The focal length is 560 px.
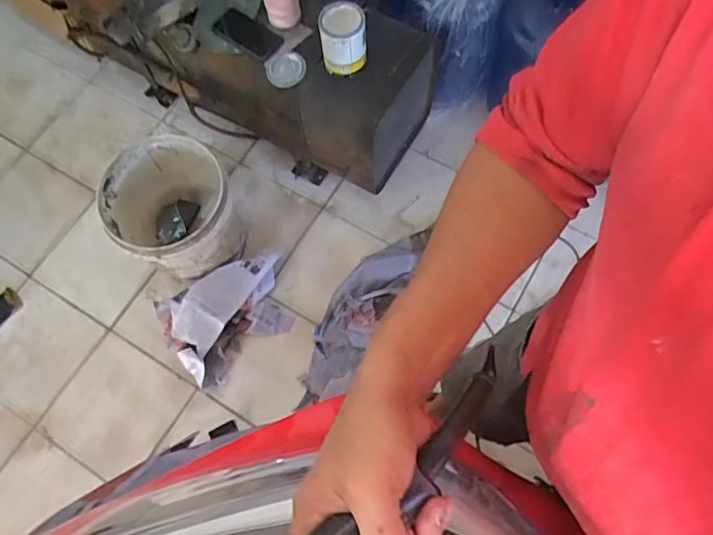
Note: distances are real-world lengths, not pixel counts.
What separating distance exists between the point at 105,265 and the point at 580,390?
1.414m

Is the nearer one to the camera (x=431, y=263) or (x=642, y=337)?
(x=642, y=337)

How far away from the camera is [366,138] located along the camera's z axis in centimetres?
131.5

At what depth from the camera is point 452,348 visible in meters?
0.380

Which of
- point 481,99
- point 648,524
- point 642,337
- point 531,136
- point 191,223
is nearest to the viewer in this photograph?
point 642,337

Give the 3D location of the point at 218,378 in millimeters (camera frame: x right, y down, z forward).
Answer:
(-348, 279, 1403)

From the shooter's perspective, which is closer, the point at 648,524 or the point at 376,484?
the point at 376,484

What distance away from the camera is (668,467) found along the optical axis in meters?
0.307

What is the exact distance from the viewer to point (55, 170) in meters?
1.644

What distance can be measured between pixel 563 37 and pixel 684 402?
0.226 metres

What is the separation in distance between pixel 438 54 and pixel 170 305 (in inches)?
37.00

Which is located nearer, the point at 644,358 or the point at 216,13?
the point at 644,358

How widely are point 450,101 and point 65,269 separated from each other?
3.855 feet

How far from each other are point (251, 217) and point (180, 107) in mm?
423

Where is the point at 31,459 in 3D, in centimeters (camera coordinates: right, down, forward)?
(-79.7, 47.2, 136.6)

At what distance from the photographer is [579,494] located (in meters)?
0.404

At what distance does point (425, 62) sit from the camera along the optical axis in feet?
4.503

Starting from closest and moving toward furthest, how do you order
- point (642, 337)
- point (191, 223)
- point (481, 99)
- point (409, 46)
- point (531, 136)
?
point (642, 337)
point (531, 136)
point (409, 46)
point (191, 223)
point (481, 99)

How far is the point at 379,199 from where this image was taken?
1578mm

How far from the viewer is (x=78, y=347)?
146.2 centimetres

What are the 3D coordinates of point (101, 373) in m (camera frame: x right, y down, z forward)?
(-0.646, 0.269, 1.414)

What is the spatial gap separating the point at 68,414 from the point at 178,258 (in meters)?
0.507

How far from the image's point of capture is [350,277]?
1.483 metres
